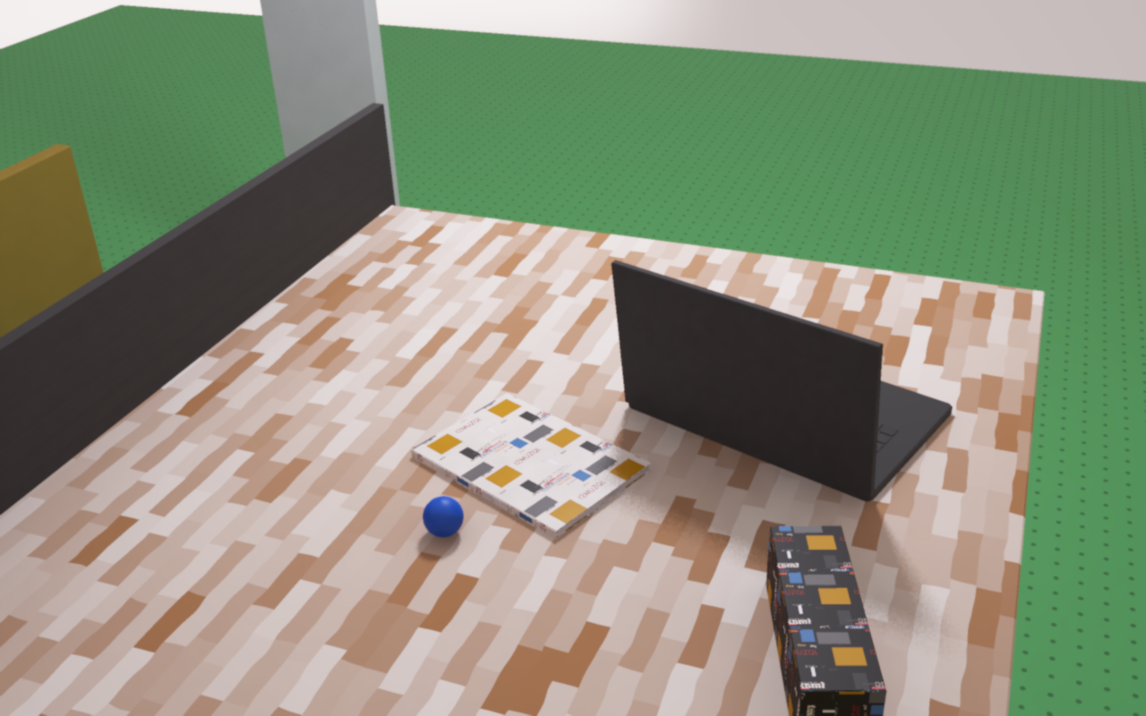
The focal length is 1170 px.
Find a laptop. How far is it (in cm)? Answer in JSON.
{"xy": [766, 383], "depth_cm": 124.7}
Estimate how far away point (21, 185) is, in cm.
233.7
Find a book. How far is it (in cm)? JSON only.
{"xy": [532, 464], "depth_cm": 131.0}
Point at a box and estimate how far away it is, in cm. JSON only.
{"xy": [821, 625], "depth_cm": 99.0}
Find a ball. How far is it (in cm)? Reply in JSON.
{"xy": [442, 516], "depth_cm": 119.5}
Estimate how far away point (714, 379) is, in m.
1.30
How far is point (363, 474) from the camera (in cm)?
132.0
